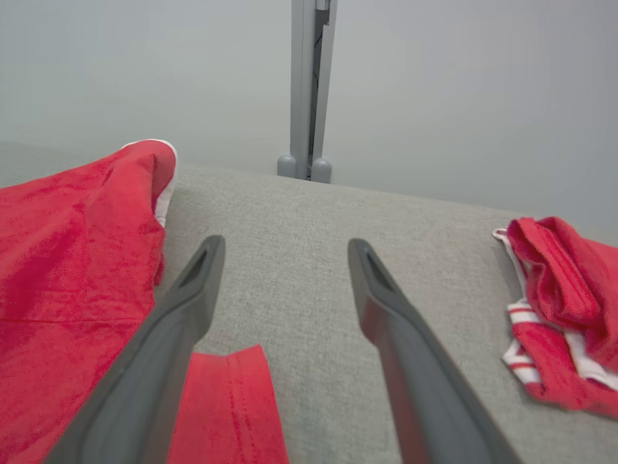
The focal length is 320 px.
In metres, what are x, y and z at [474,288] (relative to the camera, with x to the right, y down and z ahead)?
(0.116, 0.039, 0.229)

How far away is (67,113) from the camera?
672 millimetres

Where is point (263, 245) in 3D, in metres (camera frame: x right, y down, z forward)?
(-0.035, 0.010, 0.244)

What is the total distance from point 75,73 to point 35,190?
1.813ft

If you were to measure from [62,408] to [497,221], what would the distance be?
34.8cm

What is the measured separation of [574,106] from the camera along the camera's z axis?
477 millimetres

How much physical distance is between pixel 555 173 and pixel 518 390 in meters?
0.511

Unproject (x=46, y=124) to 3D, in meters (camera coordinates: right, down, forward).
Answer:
(-0.631, -0.258, 0.704)

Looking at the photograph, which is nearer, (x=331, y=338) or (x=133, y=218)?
(x=133, y=218)

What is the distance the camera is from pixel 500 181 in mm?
571

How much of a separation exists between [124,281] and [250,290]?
0.077 meters

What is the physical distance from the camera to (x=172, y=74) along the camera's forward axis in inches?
22.29

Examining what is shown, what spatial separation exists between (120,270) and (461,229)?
0.875 feet

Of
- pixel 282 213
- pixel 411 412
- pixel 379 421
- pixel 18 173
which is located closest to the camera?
pixel 411 412

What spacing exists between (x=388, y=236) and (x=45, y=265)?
0.236 m

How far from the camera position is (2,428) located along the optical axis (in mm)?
126

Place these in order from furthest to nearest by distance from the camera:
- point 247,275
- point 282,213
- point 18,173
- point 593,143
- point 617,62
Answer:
point 593,143 > point 617,62 > point 18,173 > point 282,213 > point 247,275

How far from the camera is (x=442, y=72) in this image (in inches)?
19.13

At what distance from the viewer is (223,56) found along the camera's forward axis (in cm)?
52.8

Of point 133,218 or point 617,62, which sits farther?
point 617,62

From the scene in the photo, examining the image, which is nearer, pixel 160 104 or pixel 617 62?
pixel 617 62

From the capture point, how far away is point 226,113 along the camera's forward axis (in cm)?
59.2

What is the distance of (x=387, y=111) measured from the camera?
537 millimetres
